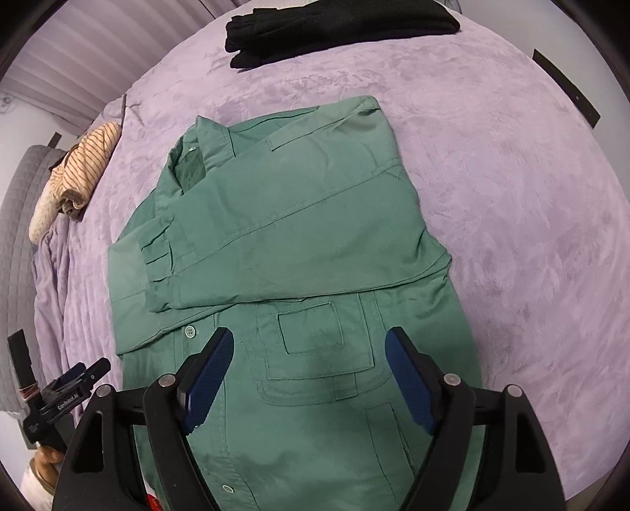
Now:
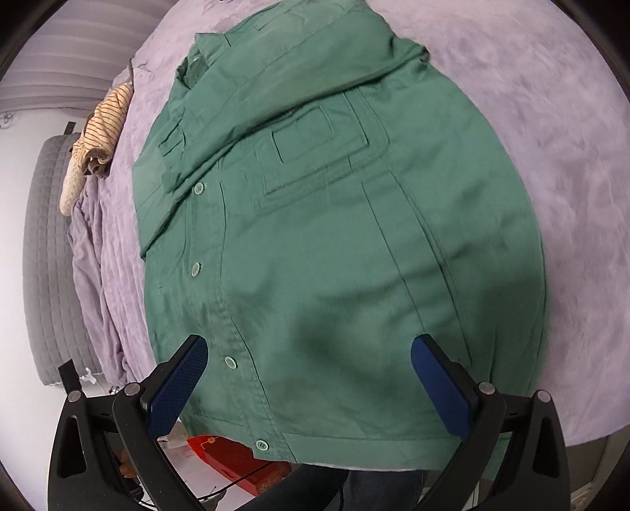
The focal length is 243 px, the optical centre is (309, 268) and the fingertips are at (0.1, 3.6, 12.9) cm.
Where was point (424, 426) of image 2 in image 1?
out of view
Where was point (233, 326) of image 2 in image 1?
[237, 474]
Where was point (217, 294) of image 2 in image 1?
[223, 452]
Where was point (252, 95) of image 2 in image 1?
[259, 259]
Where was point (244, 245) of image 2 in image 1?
[250, 424]
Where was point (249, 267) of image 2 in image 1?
[257, 446]
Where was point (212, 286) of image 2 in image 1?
[217, 444]
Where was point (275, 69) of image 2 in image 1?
[288, 229]
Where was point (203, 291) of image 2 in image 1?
[208, 444]
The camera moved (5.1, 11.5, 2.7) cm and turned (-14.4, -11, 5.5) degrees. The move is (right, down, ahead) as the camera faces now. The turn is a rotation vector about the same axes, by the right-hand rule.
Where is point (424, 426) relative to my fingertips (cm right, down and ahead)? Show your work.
Match in image 1: out of view, so can't triangulate
Depth by eye ≈ 12.6 cm
Right of the camera ≈ 7.9 cm
Down from the camera ≈ 10.8 cm
From the fingertips = (right, down, depth) - fingertips = (7.9, 10.8, 12.6) - (0.1, 3.6, 12.9) = (7.8, 7.2, -0.3) cm
Between the fingers? no
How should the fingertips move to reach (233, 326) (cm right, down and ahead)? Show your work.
Match in image 1: (237, 474)
Lens distortion: too large to triangulate
Depth by eye ≈ 20.5 cm
Right of the camera ≈ -6.8 cm
Down from the camera ≈ 5.2 cm
From the fingertips = (right, down, depth) - fingertips = (-6.8, 5.2, 20.5) - (0.1, 3.6, 12.9) = (-6.9, 1.6, 7.6) cm
Between the fingers? no
